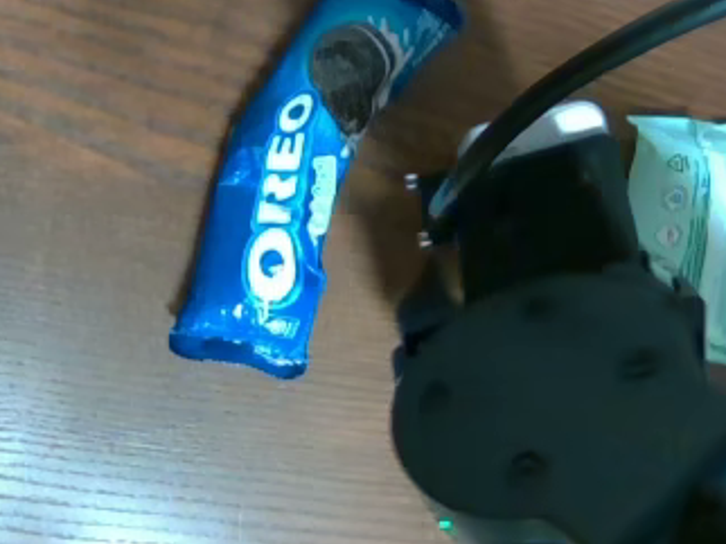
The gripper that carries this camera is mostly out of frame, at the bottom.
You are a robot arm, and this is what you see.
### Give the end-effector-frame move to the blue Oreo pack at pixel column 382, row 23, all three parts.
right 1.0 in, up 1.1 in, forward 9.6 in

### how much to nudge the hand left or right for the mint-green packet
right 7.3 in

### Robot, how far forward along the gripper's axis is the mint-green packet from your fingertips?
10.7 in

